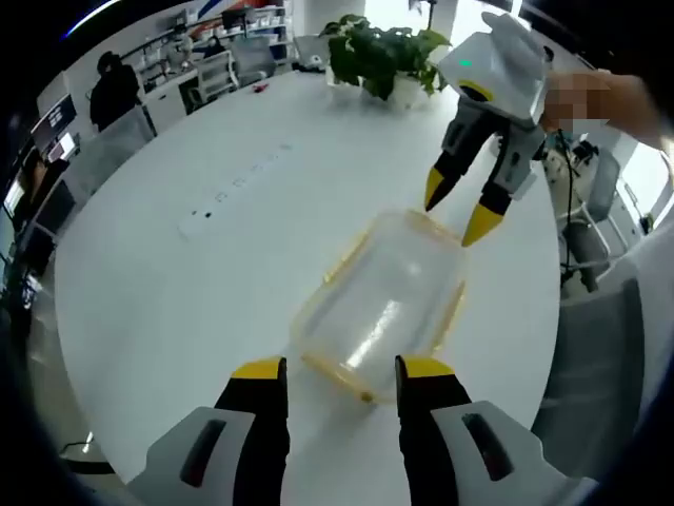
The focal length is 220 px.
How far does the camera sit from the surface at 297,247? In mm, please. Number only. 283
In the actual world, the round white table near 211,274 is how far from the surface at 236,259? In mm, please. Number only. 41
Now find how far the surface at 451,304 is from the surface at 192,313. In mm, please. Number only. 322
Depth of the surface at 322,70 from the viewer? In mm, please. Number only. 777
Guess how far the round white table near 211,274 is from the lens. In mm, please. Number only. 256
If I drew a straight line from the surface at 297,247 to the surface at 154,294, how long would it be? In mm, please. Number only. 228
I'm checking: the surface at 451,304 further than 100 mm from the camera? yes
